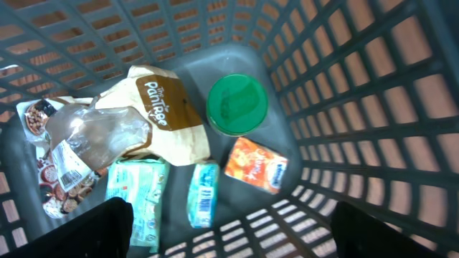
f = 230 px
**Question:** If the barcode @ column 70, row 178 gets towed away from the middle of the image, which side goes last, left or right?
**Answer:** Right.

**Question:** If pixel rows were numbered from the bottom of the photo upward, which of the round green lid or the barcode would sit on a higher-numbered row?
**Answer:** The round green lid.

**Question:** Always grabbing the leftmost remaining item in view, which of the orange packet @ column 255, row 165 or the barcode gets picked second?
**Answer:** The orange packet.

**Question:** Does a band rising from the image's bottom edge touch the teal packet @ column 203, row 192 before it touches the round green lid?
**Answer:** Yes.

